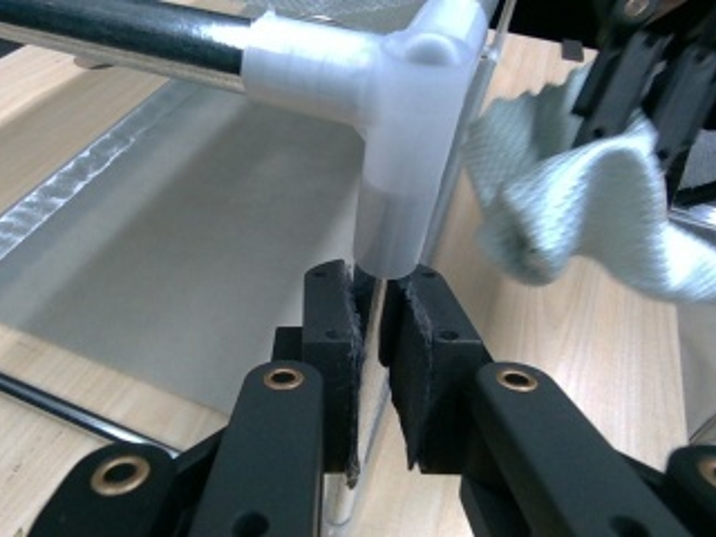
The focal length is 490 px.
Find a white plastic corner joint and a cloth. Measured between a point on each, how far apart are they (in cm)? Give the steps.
White plastic corner joint: at (377, 83), depth ≈ 6.8 cm
Cloth: at (571, 200), depth ≈ 12.1 cm
Difference across the image ≈ 5.5 cm
Depth difference = 12.1 - 6.8 = 5.3 cm
Straight-line distance = √(difference across the image² + depth difference²) = √(5.5² + 5.3²) = 7.6 cm
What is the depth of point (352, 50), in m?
0.068
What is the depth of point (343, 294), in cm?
9.3
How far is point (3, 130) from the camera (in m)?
0.389
